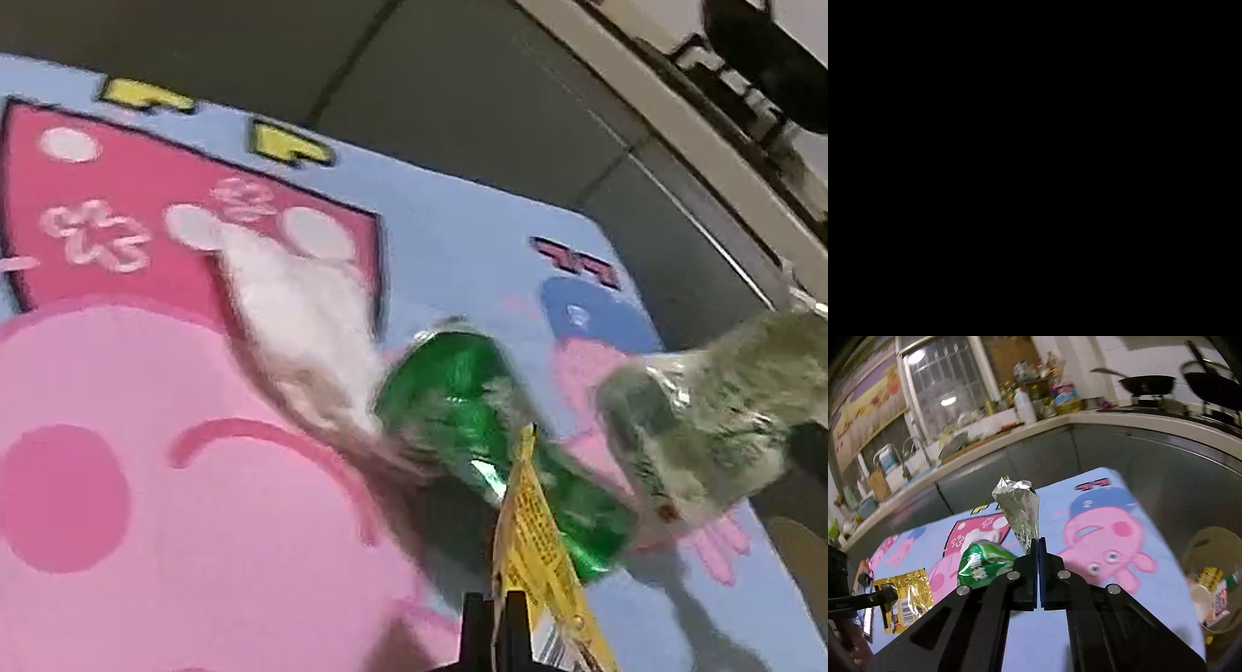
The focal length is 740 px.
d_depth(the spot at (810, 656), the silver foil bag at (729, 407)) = 9.1 centimeters
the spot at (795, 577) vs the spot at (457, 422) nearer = The spot at (457, 422)
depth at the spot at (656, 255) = 76.7 centimeters
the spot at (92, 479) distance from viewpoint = 20.2 centimeters
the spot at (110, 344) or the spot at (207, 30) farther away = The spot at (207, 30)
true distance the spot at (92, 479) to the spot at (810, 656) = 39.9 centimeters
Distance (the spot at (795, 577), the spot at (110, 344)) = 58.1 centimeters
